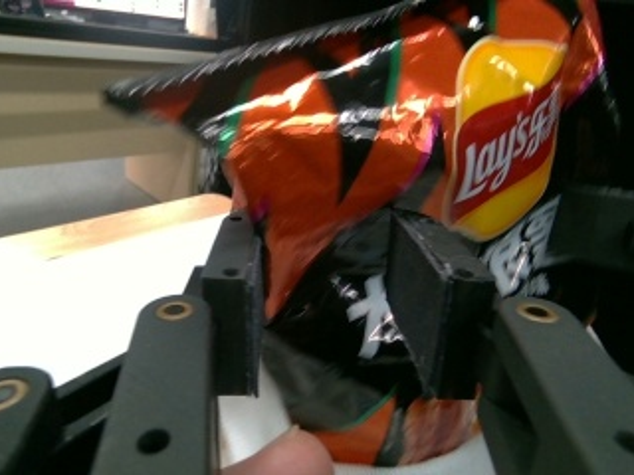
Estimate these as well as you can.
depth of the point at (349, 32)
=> 0.4 feet
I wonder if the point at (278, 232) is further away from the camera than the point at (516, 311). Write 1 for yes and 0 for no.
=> 1
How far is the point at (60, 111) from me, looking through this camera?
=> 4.5 feet
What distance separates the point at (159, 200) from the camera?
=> 6.8 feet
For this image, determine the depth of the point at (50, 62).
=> 4.2 feet
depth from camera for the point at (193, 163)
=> 6.1 feet
